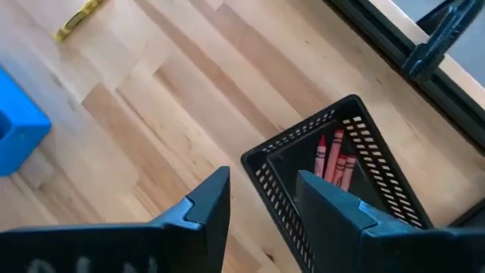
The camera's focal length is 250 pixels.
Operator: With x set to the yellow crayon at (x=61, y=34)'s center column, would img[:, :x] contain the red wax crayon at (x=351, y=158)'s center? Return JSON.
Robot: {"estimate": "no"}
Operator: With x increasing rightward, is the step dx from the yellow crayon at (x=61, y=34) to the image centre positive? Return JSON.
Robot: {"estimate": "yes"}
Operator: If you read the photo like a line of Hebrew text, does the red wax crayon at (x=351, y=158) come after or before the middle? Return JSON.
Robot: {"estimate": "before"}
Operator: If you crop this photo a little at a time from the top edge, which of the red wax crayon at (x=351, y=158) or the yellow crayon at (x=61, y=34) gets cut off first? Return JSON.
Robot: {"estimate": "the yellow crayon"}
